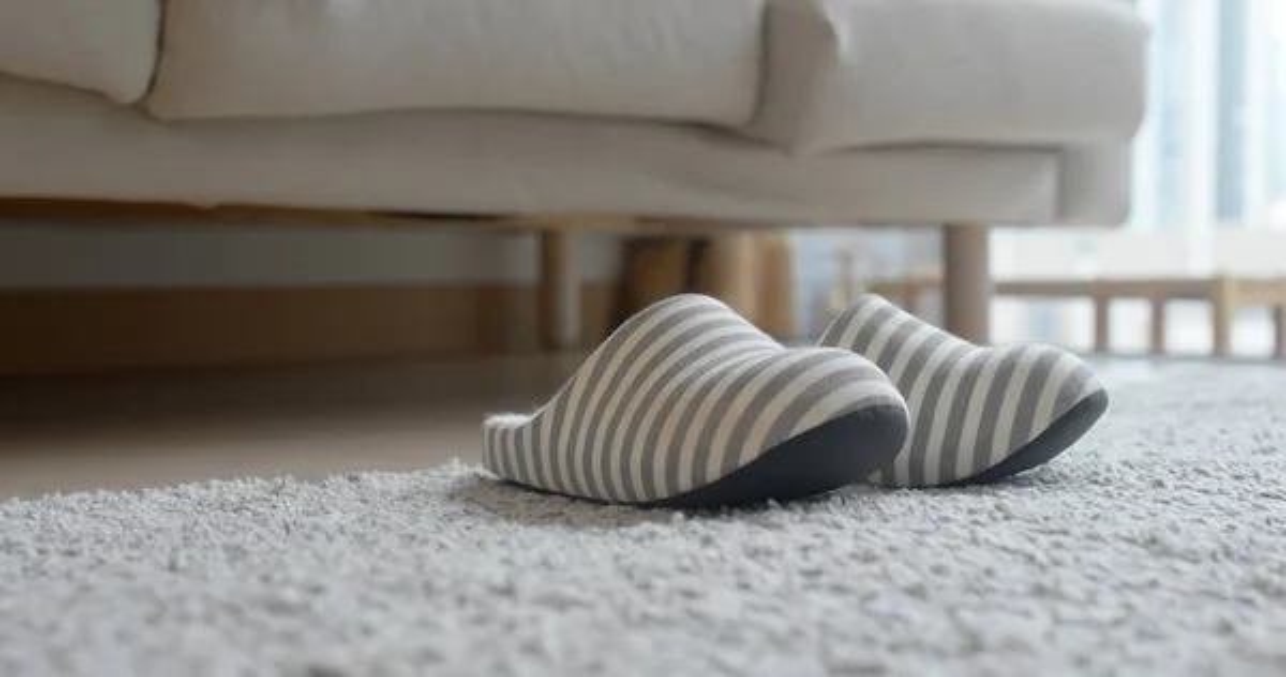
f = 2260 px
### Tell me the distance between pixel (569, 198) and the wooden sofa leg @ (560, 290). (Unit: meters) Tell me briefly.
Somewhere around 1.15 metres.

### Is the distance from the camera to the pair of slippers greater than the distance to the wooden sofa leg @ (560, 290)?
no

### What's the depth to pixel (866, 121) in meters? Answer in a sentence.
The camera is 1.75 metres from pixel (866, 121).

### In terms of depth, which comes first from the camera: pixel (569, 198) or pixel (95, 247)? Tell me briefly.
Pixel (569, 198).

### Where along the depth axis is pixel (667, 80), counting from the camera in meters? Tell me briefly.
About 1.67 metres.

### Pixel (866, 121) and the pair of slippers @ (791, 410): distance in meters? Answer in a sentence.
I get 0.67 metres.

